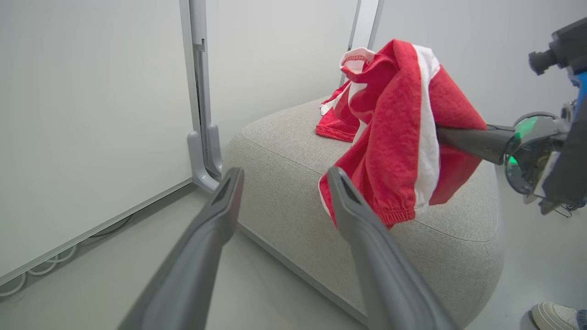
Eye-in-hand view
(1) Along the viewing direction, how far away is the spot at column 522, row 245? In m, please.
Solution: I'd estimate 0.733 m.
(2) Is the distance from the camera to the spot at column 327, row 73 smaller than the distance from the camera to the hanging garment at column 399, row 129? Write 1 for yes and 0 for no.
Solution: 0
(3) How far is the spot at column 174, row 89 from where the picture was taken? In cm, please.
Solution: I'd estimate 59.7 cm.
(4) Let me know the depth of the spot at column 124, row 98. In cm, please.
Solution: 50.4 cm from the camera.
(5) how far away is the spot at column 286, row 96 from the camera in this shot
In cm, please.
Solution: Around 104.7 cm.
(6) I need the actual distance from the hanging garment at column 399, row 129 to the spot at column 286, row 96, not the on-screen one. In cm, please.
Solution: Around 92.5 cm, point to point.
